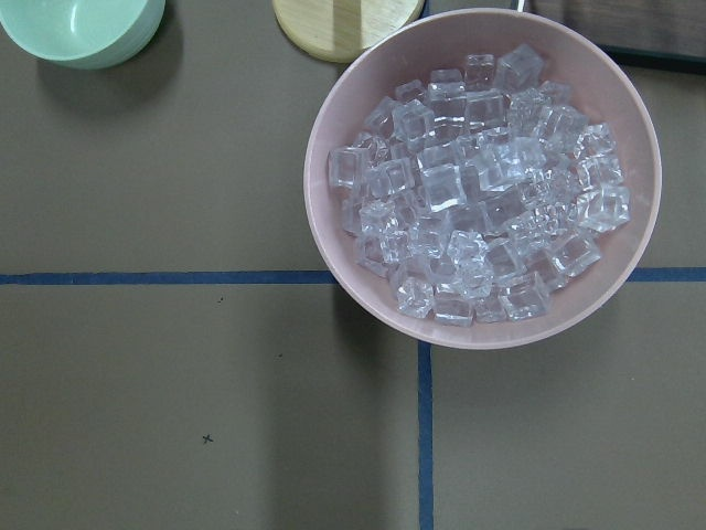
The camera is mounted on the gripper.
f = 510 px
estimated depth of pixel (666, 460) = 35.5 centimeters
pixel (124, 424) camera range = 40.5 centimeters
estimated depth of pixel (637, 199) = 30.0 centimeters
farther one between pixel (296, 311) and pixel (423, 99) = pixel (296, 311)
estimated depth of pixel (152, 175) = 42.6 centimeters
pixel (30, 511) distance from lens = 40.6 centimeters
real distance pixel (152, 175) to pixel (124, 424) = 20.3 centimeters
